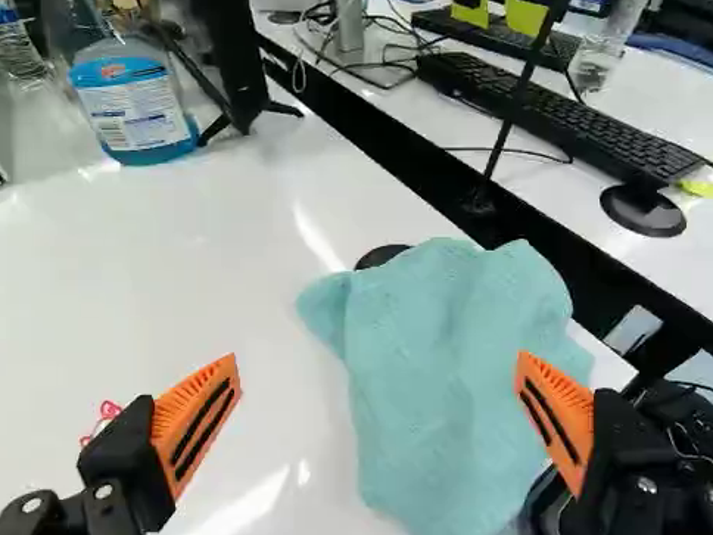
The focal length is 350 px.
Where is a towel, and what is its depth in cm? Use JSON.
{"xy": [427, 329], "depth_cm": 25.0}
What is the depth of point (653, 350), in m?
0.544
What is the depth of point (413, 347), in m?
0.240
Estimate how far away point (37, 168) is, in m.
0.433
